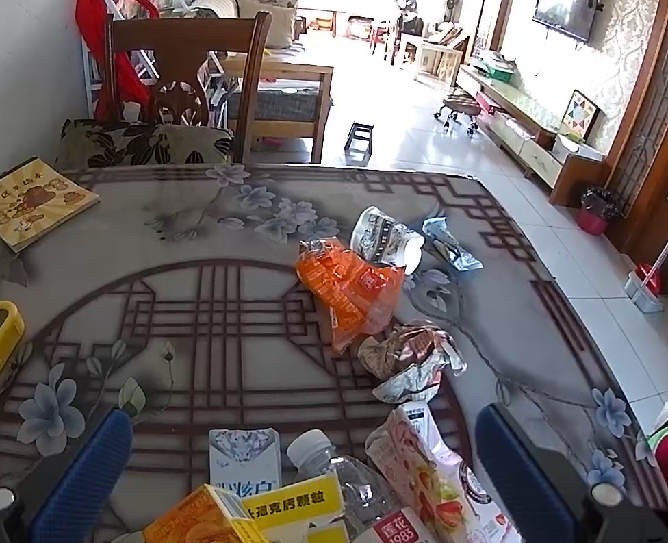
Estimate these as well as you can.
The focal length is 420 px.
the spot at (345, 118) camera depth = 117 in
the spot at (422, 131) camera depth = 120 in
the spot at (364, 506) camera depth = 10 in
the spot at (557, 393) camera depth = 16 in
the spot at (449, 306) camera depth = 19 in
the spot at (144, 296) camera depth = 17 in
